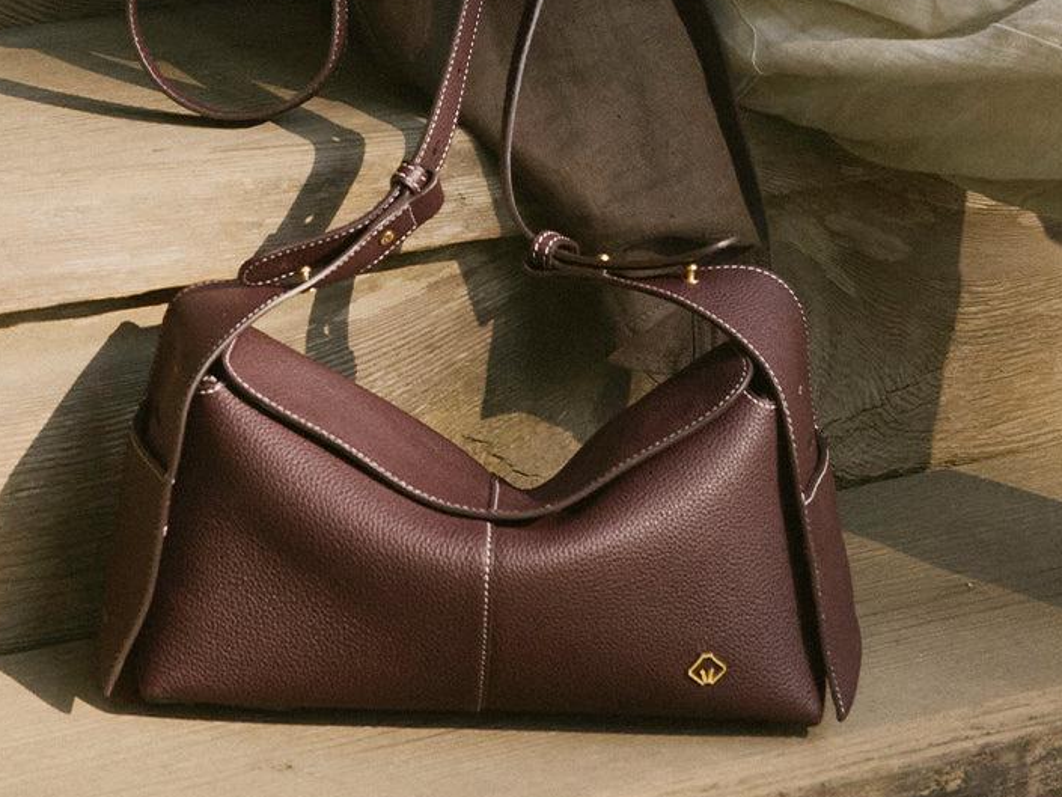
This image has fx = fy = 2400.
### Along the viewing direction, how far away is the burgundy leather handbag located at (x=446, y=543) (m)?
0.868 m

